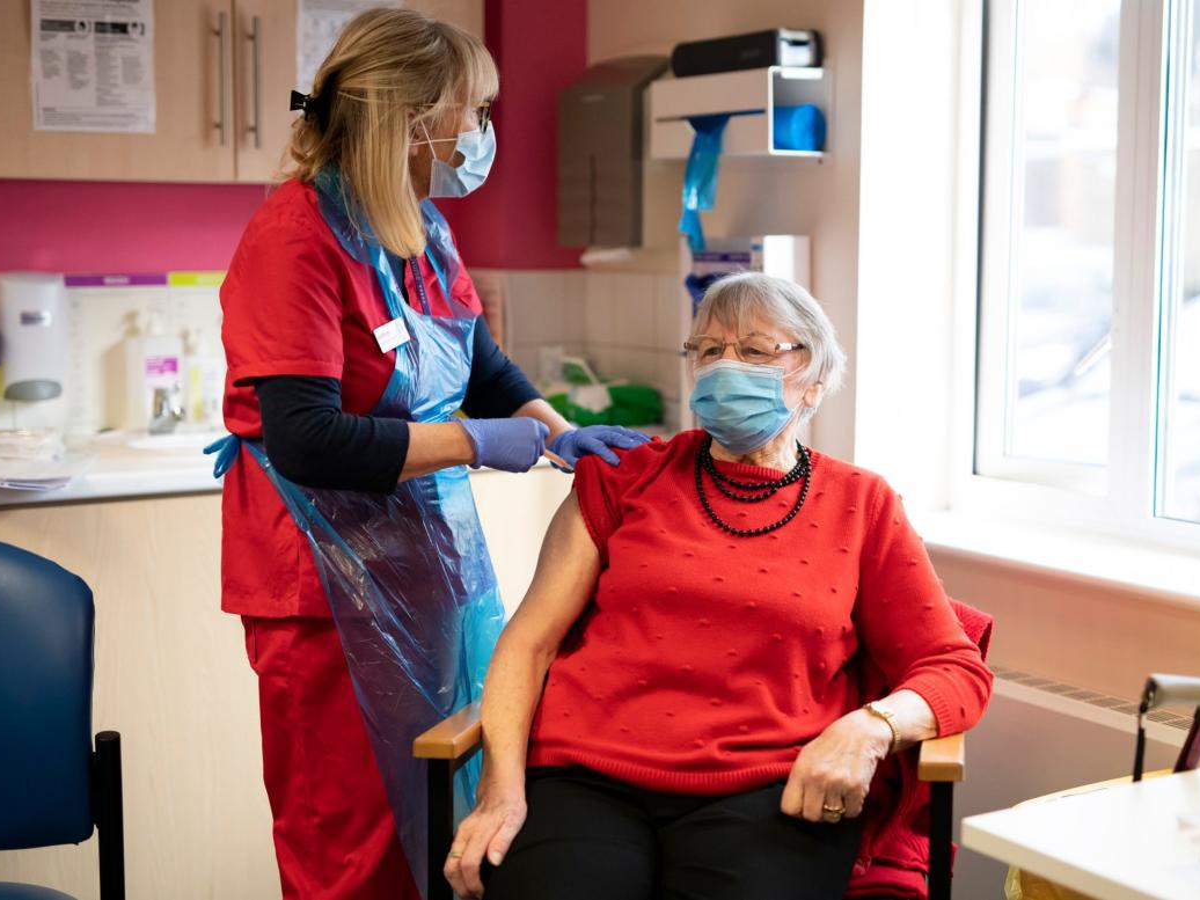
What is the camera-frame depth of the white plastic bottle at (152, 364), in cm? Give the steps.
Edges: (151, 310), (152, 432)
Physical size across the view ≈ 27.8 cm
Apparent size = √((152 - 151)² + (432 - 310)²) = 122 px
Focal length ≈ 1490 px
Distance from the camera = focal length × physical size / apparent size = 1490 × 27.8 / 122 = 339.5 cm
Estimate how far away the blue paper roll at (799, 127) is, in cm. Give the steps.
Edges: (772, 127), (826, 127)
Physical size across the view ≈ 10.8 cm
Apparent size = 826 - 772 = 54 px
Distance from the camera = focal length × physical size / apparent size = 1490 × 10.8 / 54 = 298.0 cm
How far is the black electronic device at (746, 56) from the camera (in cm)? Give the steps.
Edges: (670, 57), (823, 46)
Physical size across the view ≈ 30.8 cm
Apparent size = √((823 - 670)² + (57 - 46)²) = 153 px
Distance from the camera = focal length × physical size / apparent size = 1490 × 30.8 / 153 = 299.9 cm
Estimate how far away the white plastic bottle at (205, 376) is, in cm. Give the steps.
Edges: (202, 328), (202, 426)
Physical size across the view ≈ 22.9 cm
Apparent size = 426 - 328 = 98 px
Distance from the camera = focal length × physical size / apparent size = 1490 × 22.9 / 98 = 348.2 cm
